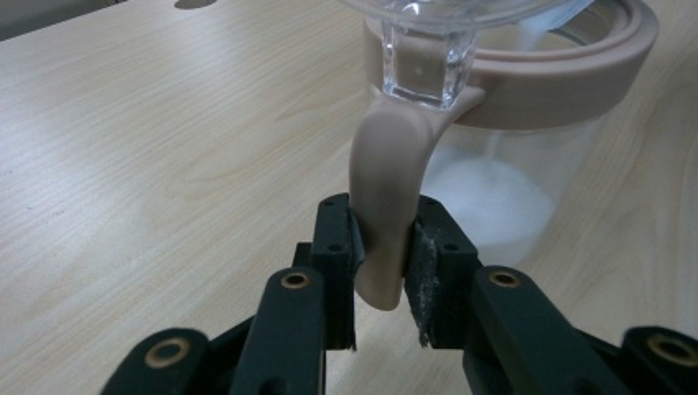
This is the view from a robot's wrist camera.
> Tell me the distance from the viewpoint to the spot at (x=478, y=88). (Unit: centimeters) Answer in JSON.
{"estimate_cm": 8.1}
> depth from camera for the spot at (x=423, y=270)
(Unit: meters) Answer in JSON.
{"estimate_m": 0.078}
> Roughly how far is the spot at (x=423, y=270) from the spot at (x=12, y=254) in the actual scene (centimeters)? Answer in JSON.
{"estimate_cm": 19.6}
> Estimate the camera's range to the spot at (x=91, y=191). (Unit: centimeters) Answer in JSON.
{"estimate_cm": 19.3}
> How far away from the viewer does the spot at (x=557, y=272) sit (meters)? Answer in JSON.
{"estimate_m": 0.146}
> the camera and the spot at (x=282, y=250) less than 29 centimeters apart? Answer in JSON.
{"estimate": true}
